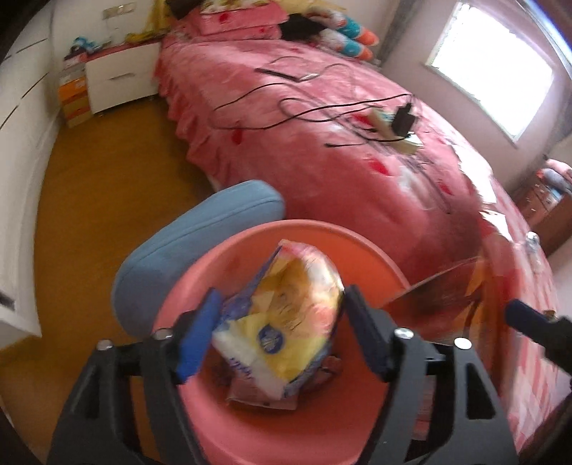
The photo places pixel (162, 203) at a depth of 73.7 cm.
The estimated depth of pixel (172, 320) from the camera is 11.4 cm.
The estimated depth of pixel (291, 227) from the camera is 18.2 cm.
